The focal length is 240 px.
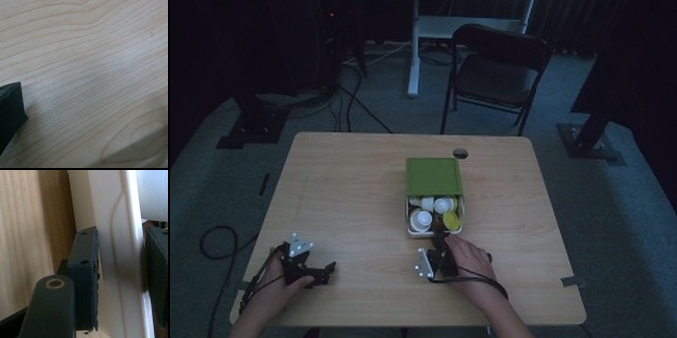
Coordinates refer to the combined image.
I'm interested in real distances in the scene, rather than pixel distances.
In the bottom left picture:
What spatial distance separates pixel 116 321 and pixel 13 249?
0.202 ft

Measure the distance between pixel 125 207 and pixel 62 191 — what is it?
0.077m

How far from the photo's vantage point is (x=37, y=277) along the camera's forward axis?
134mm

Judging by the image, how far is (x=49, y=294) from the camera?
65 millimetres

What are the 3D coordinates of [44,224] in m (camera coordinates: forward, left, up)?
(0.138, 0.022, 0.017)

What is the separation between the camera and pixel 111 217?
8.8 centimetres

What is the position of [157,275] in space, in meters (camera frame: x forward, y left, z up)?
(0.079, -0.025, -0.007)

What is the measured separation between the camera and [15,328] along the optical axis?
2.71 inches

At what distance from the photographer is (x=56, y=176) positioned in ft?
0.473

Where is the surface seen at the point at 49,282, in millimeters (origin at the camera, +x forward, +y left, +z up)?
(70, 10, -8)

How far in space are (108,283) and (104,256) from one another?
0.011 meters

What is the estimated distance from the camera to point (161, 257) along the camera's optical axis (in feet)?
0.249

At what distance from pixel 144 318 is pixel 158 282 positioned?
0.017 m

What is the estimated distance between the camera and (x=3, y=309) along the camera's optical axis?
116 millimetres

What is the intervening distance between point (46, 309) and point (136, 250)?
4.1 cm

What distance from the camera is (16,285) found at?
122 mm

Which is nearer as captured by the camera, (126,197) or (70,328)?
(70,328)

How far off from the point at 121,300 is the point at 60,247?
0.220 feet

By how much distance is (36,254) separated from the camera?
132mm
